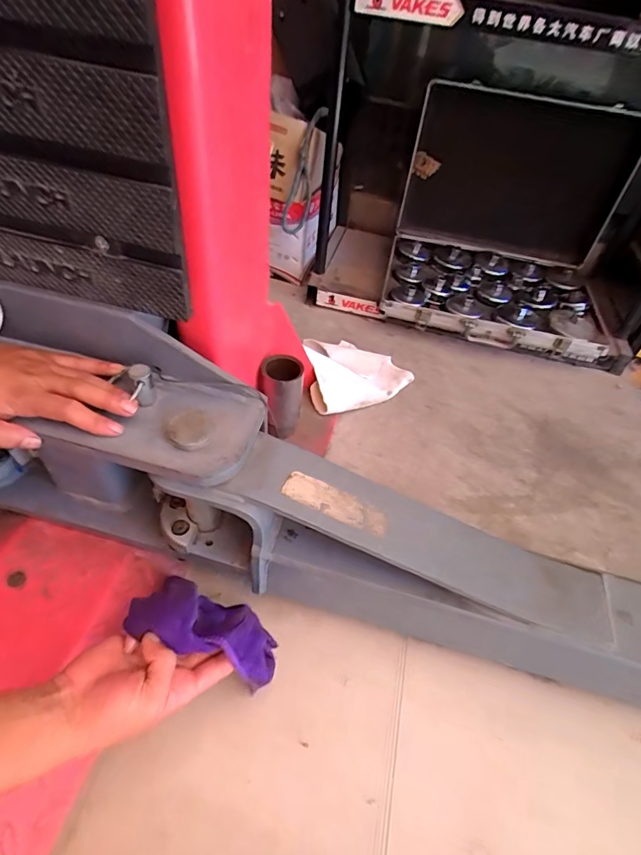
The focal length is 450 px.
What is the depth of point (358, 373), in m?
0.796
